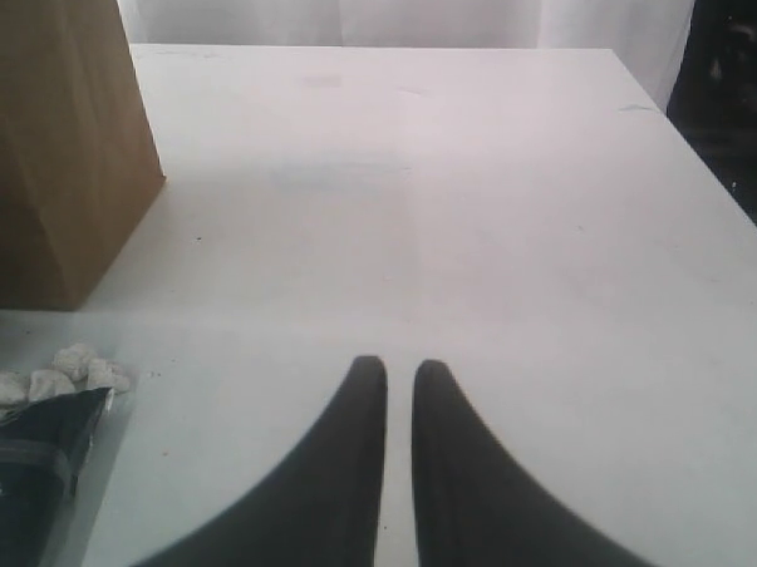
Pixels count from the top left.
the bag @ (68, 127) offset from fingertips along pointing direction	0.242 m
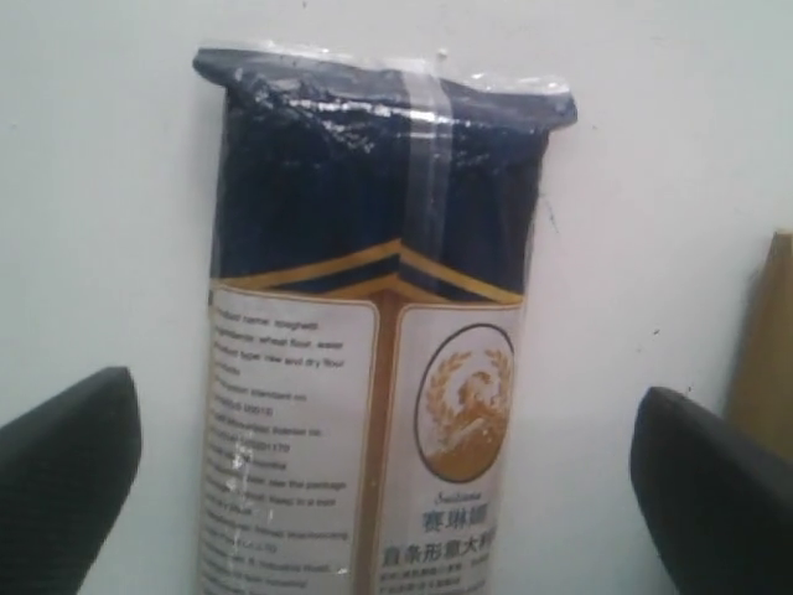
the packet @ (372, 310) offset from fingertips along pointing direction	0.031 m
